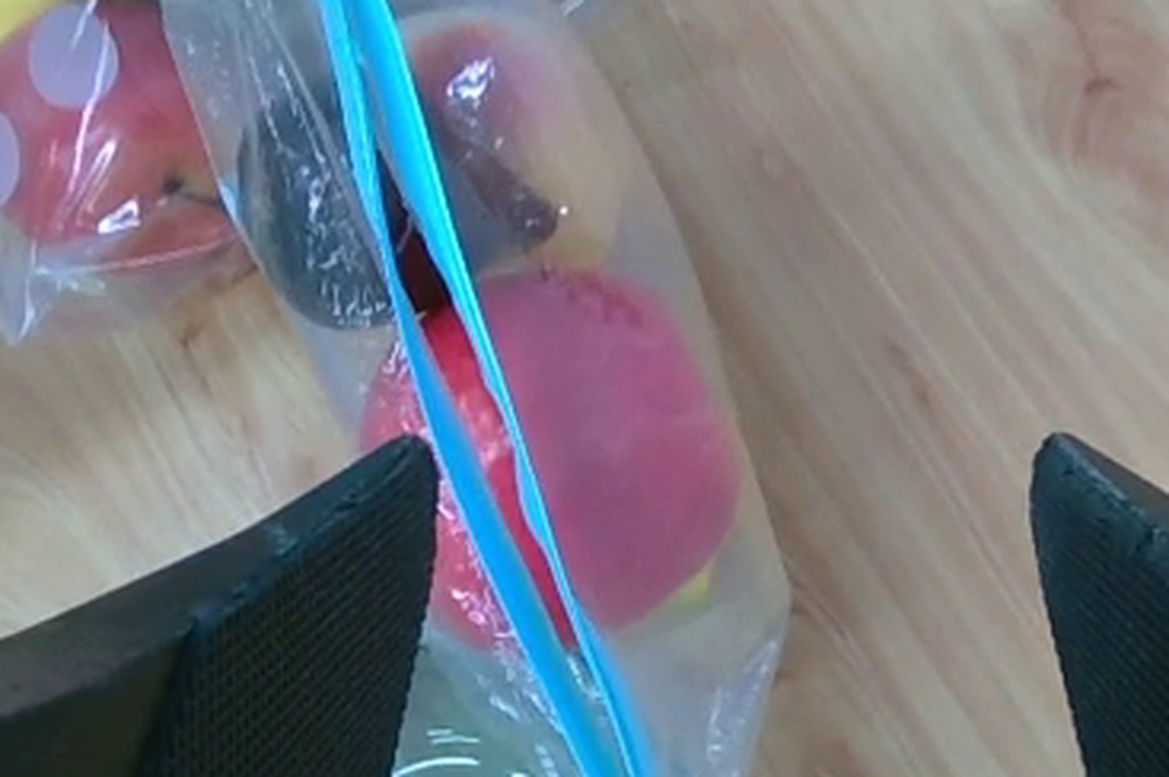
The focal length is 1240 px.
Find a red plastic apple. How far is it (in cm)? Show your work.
Pixel: (81, 132)
Edges: (38, 20), (120, 265)
Size in the image = sqrt((120 - 38)^2 + (265 - 20)^2) = 258 px
Physical size: about 6.6 cm
Distance from the camera = focal length * physical size / size in the image = 1240 * 6.6 / 258 = 31.7 cm
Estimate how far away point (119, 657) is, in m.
0.083
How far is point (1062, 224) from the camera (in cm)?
39.0
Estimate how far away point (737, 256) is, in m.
0.390
